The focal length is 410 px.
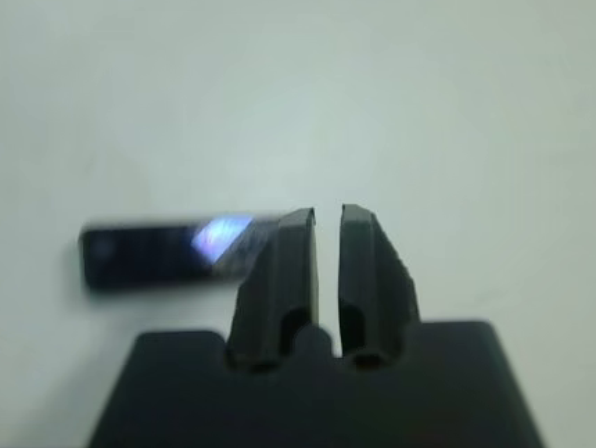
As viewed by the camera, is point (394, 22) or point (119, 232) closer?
point (119, 232)

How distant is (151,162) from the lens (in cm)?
18.2

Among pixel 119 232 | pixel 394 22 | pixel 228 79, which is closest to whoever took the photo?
pixel 119 232

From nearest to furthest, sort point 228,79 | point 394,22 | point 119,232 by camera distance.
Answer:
point 119,232 → point 228,79 → point 394,22

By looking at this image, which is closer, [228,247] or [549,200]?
[228,247]

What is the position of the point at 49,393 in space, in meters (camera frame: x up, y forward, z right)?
(-0.059, 0.148, -0.087)

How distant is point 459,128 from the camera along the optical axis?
10.93 inches

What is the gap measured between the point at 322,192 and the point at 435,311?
95 mm

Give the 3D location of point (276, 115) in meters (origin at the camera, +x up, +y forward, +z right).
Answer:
(0.056, 0.214, -0.011)

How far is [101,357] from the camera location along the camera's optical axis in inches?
6.21

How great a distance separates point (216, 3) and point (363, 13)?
0.322 ft

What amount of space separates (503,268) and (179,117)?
0.22 meters

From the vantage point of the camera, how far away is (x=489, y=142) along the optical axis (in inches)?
11.39

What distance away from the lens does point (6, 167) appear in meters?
0.16

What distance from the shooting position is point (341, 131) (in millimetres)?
231

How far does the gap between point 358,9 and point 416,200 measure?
0.13m

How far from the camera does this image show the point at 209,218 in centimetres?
18.5

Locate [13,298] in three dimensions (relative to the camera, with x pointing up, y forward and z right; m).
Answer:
(-0.026, 0.150, -0.099)

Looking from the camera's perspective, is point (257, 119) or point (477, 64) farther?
point (477, 64)

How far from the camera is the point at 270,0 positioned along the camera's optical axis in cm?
23.2

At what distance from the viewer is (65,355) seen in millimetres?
153

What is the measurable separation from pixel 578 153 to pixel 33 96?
0.39 metres

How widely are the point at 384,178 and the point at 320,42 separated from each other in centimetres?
8.7
